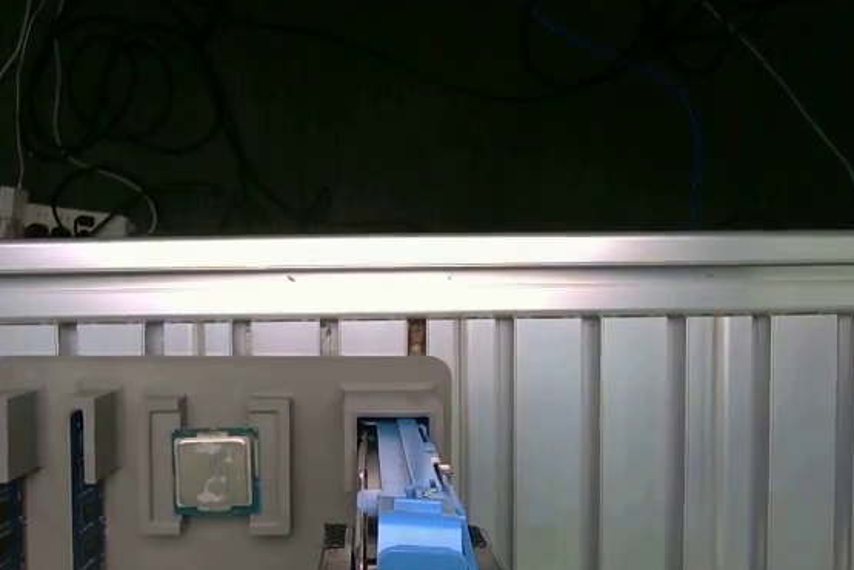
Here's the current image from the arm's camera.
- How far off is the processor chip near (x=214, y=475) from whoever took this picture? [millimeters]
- 259 millimeters
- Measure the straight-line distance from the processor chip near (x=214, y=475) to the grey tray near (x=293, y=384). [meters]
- 0.051 meters
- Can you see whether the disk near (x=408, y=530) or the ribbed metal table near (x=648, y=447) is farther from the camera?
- The ribbed metal table
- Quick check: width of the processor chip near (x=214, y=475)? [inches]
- 1.4 inches
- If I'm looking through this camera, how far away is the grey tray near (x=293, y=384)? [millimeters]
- 270 millimeters
